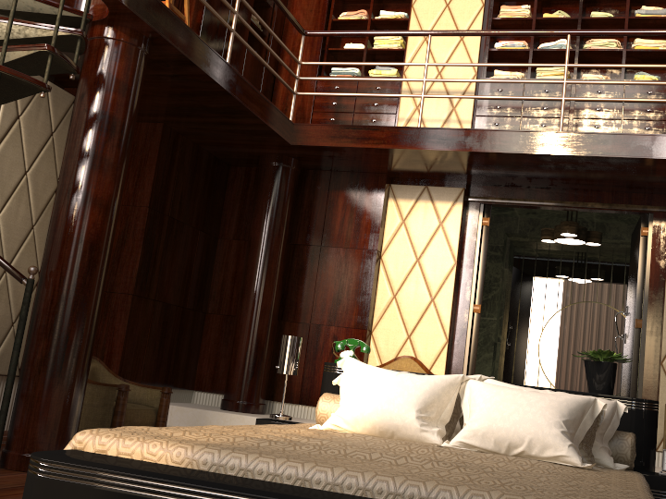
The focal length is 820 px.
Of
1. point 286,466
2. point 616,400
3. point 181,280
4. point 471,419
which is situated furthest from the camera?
point 181,280

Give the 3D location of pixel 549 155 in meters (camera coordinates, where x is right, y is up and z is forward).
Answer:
(1.43, 0.62, 5.32)

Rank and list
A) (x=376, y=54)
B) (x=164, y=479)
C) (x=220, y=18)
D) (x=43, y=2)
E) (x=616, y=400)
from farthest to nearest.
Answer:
1. (x=376, y=54)
2. (x=220, y=18)
3. (x=43, y=2)
4. (x=616, y=400)
5. (x=164, y=479)

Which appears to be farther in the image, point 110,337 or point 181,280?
point 181,280

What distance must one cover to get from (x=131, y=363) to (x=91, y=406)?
1.10 meters

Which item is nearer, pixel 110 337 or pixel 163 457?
pixel 163 457

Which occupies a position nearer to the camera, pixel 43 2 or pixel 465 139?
pixel 43 2

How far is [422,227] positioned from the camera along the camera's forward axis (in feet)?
20.5

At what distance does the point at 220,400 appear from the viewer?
6447mm

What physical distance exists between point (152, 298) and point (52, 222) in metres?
1.81

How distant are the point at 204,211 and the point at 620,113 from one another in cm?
326

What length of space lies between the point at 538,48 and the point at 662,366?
105 inches

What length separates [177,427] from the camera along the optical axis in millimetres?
2534

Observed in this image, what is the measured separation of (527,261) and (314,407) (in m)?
2.84

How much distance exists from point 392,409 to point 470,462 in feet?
2.01

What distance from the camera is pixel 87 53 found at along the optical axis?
425 cm

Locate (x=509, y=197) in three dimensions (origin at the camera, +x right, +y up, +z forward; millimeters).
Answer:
(1354, 401, 6225)

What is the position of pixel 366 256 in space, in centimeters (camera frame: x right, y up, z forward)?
(26, -5, 626)

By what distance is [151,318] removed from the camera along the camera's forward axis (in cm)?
588

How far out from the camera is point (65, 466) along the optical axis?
6.08ft

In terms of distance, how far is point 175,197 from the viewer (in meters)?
6.04

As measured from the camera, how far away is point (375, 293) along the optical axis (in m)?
6.27

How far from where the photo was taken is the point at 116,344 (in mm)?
5603
